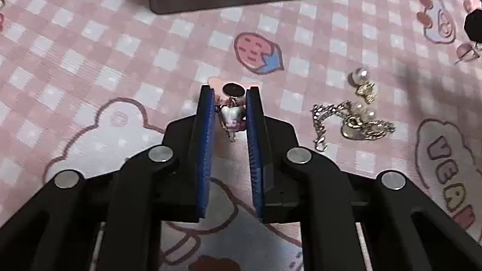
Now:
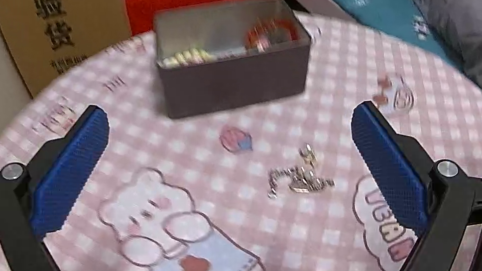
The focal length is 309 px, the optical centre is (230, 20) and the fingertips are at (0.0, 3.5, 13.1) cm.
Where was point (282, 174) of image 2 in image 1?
[329, 113]
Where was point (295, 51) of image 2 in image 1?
out of view
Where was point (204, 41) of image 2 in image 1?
out of view
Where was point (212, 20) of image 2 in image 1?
out of view
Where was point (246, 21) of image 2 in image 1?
out of view
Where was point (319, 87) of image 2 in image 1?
out of view
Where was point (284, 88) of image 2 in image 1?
out of view
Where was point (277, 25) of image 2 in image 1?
out of view
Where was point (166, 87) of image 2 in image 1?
out of view
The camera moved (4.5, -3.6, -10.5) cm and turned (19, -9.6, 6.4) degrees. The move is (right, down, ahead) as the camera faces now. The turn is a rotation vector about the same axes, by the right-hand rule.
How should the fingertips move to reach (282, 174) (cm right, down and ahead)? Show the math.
Match in image 1: (329, 113)
Lens distortion: large, but it mostly cancels out here
Corrected for the turn = (329, 113) rotated by (-19, 9.6, -6.4) degrees = (435, 238)
Disparity in x = 435 - 282 = 153 px
Pixels from centre = 435 - 230 = 205 px
Depth = (focal length * move right - pixels from centre * move ahead) / disparity = (309 * 4.5 - 205 * (-10.5)) / 153 = (1390.5 - (-2152.5)) / 153 = 3543 / 153 = 23.2 cm
Right of the camera: about 4.3 cm
Down from the camera: about 12.9 cm
From the fingertips = (right, down, depth) - fingertips = (4.3, 12.9, 23.2) - (0.0, 3.5, 13.1) = (4.3, 9.4, 10.1) cm
Is that point where the fingertips would close? no
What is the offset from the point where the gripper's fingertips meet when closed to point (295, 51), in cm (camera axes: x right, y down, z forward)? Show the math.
Match in image 1: out of view, so can't triangulate
Depth: about 27.7 cm
Right of the camera = (x - centre x) * depth / focal length = (295 - 230) * 27.7 / 309 = 5.8 cm
Down from the camera = (y - centre y) * depth / focal length = (51 - 20) * 27.7 / 309 = 2.8 cm
From the fingertips = (right, down, depth) - fingertips = (5.8, 2.8, 27.7) - (0.0, 3.5, 13.1) = (5.8, -0.7, 14.6) cm
Is that point where the fingertips would close? no
